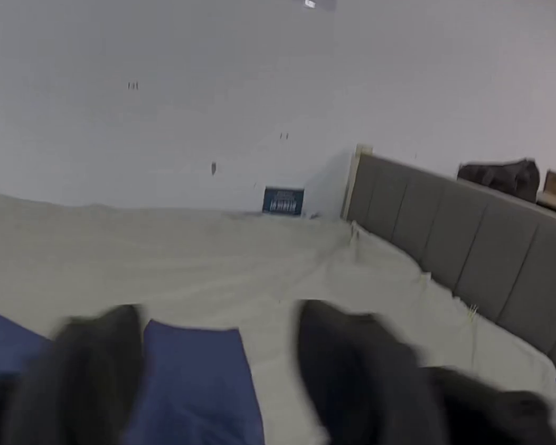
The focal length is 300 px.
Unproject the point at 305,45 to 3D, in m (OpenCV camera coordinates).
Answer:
(0.137, -0.702, 1.073)

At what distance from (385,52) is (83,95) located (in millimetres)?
1313

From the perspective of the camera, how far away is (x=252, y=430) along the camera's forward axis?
0.357 metres

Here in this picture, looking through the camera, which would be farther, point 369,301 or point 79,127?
point 79,127

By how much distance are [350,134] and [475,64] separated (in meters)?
1.055

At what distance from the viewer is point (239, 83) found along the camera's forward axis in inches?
41.20

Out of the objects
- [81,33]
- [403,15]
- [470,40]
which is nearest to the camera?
[81,33]

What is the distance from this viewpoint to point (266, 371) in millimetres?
470

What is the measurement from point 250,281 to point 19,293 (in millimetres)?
513

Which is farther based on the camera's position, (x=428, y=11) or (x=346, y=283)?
(x=428, y=11)

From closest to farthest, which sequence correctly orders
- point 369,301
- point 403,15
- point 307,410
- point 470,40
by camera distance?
point 307,410 → point 369,301 → point 403,15 → point 470,40

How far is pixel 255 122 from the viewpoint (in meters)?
1.124

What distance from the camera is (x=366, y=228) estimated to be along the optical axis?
112.9 centimetres

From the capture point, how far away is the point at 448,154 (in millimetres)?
1543

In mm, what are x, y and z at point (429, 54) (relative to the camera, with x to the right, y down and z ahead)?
(826, -814, 1282)

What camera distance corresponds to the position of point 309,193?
1314 mm

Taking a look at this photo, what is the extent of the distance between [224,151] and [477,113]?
1.561 metres

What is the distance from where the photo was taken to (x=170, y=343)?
1.496 feet

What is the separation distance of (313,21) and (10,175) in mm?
1405

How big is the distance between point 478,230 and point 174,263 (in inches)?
30.32

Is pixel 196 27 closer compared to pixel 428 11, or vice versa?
pixel 196 27

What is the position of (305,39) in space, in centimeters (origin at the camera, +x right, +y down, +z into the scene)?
(13.8, -72.5, 106.4)

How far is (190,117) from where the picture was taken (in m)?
1.033
